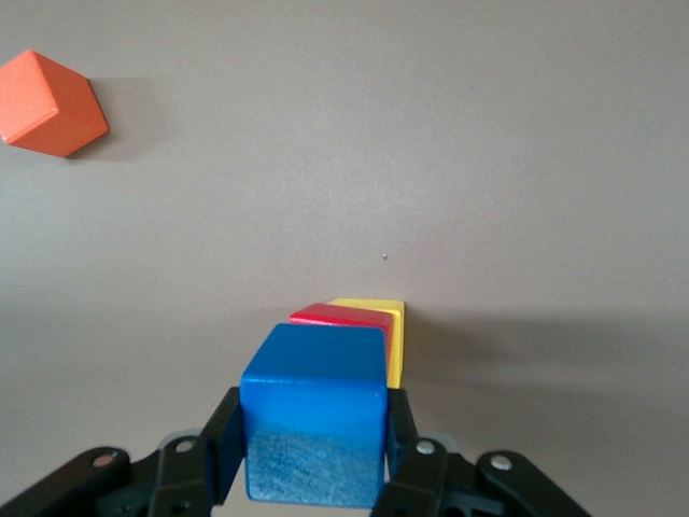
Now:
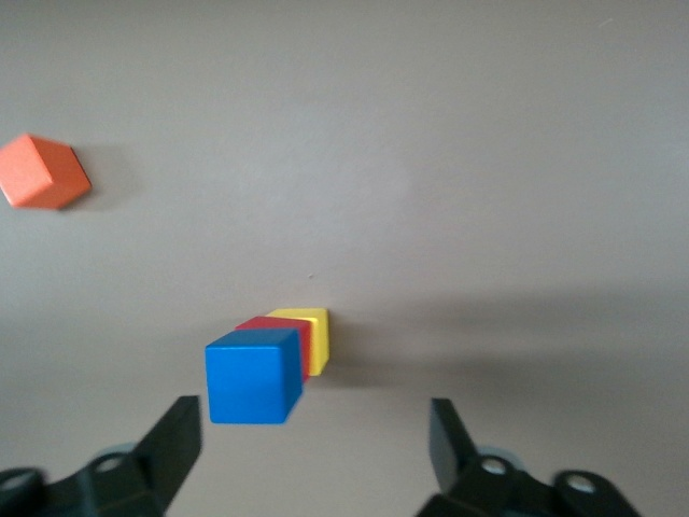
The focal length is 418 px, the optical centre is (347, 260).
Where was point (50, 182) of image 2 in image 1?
[56, 114]
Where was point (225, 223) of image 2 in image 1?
[275, 182]
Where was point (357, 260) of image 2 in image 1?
[448, 238]
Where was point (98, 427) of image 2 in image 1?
[97, 432]
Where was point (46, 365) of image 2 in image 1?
[40, 351]
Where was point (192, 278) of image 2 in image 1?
[227, 251]
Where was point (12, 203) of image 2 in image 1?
[7, 140]
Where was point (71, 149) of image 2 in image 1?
[87, 80]
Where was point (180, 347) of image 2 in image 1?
[206, 339]
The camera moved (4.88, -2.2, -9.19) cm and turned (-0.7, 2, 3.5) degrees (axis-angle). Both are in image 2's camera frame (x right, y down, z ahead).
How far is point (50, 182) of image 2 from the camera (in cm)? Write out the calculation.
In image 1: (56, 114)
Lens distortion: small
With the camera's turn undone = (56, 114) rotated by (0.7, -2, -3.5) degrees = (24, 123)
Parallax in y = 123 − 182 = -59 px
Pixels from centre = 123 − 260 = -137 px
Depth = (focal length × move down − pixels from centre × move ahead) ÷ parallax = (418 × (-2.2) − (-137) × (-9.19)) ÷ (-59) = (-919.6 − 1259.03) ÷ (-59) = -2178.63 ÷ (-59) = 36.9 cm
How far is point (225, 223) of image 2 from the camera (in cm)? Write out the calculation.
In image 1: (275, 182)
Lens distortion: small
With the camera's turn undone = (275, 182) rotated by (0.7, -2, -3.5) degrees = (255, 181)
Parallax in y = 181 − 223 = -42 px
Pixels from centre = 181 − 260 = -79 px
Depth = (focal length × move down − pixels from centre × move ahead) ÷ parallax = (418 × (-2.2) − (-79) × (-9.19)) ÷ (-42) = (-919.6 − 726.01) ÷ (-42) = -1645.61 ÷ (-42) = 39.2 cm
